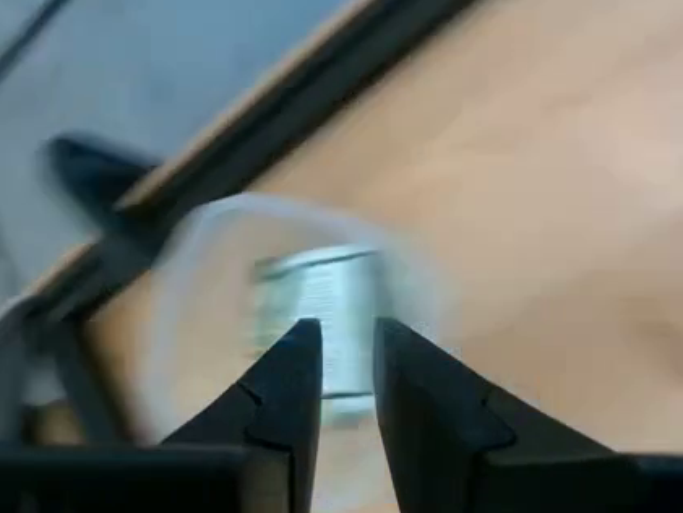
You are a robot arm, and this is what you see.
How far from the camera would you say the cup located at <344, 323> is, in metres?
roughly 0.184 metres

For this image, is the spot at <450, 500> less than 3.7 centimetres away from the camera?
no

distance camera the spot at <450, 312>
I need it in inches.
roughly 7.6 inches

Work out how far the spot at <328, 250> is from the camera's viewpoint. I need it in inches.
roughly 7.3 inches

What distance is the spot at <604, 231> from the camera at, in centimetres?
roughly 17.9 centimetres

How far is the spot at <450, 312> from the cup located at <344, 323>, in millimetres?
roughly 38 millimetres

